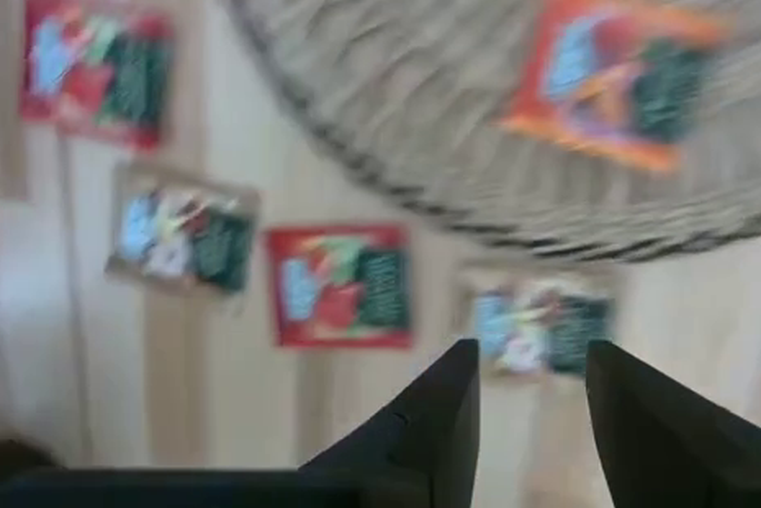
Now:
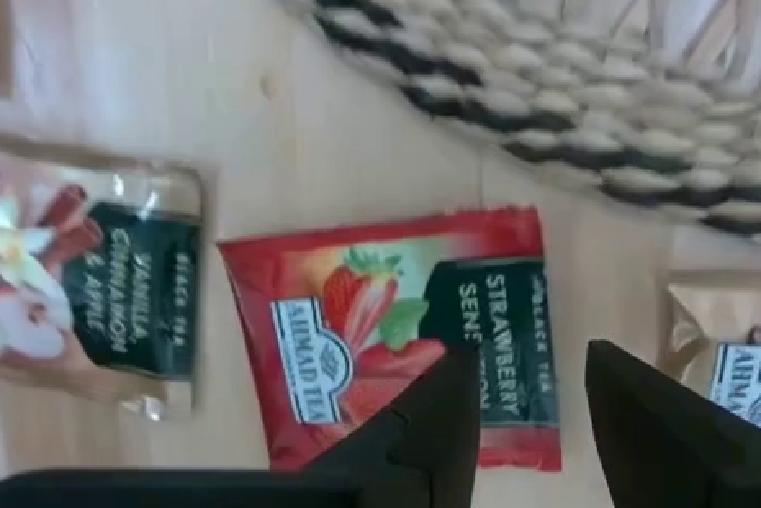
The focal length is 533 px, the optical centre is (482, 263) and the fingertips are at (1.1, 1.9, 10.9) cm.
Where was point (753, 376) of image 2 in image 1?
[499, 310]
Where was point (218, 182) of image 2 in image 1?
[264, 201]
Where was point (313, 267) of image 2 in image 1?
[304, 245]
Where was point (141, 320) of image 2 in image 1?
[221, 263]
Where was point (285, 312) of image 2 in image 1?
[290, 265]
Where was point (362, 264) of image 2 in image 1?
[326, 246]
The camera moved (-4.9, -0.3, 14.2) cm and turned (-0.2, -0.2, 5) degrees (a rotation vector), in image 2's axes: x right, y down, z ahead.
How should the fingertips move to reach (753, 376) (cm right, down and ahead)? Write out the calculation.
Match in image 1: (499, 310)
Lens distortion: small
With the camera's turn undone = (499, 310) rotated by (0.2, 0.2, -5) degrees = (505, 306)
Disparity in x = 505 − 753 = -248 px
Pixels from centre = 505 − 482 = 23 px
Depth = (focal length × move right − pixels from centre × move ahead) ÷ disparity = (533 × (-4.9) − 23 × 14.2) ÷ (-248) = (-2611.7 − 326.6) ÷ (-248) = -2938.3 ÷ (-248) = 11.8 cm
Right of the camera = (x − centre x) × depth ÷ focal length = (753 − 482) × 11.8 ÷ 533 = 6.0 cm
Down from the camera = (y − centre y) × depth ÷ focal length = (376 − 263) × 11.8 ÷ 533 = 2.5 cm
Offset = (right, down, depth) − fingertips = (6.0, 2.5, 11.8) − (1.1, 1.9, 10.9) = (4.9, 0.6, 0.9) cm
Between the fingers? no
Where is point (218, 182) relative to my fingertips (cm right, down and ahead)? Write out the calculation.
Match in image 1: (264, 201)
Lens distortion: small
With the camera's turn undone = (264, 201) rotated by (0.2, 0.2, -5) degrees = (261, 218)
Disparity in x = 261 − 218 = 43 px
Pixels from centre = 261 − 482 = -221 px
Depth = (focal length × move right − pixels from centre × move ahead) ÷ disparity = (533 × (-4.9) − (-221) × 14.2) ÷ 43 = (-2611.7 − (-3138.2)) ÷ 43 = 526.5 ÷ 43 = 12.2 cm
Right of the camera = (x − centre x) × depth ÷ focal length = (218 − 482) × 12.2 ÷ 533 = -6.0 cm
Down from the camera = (y − centre y) × depth ÷ focal length = (182 − 263) × 12.2 ÷ 533 = -1.9 cm
Offset = (right, down, depth) − fingertips = (-6.0, -1.9, 12.2) − (1.1, 1.9, 10.9) = (-7.1, -3.8, 1.3) cm
Between the fingers? no
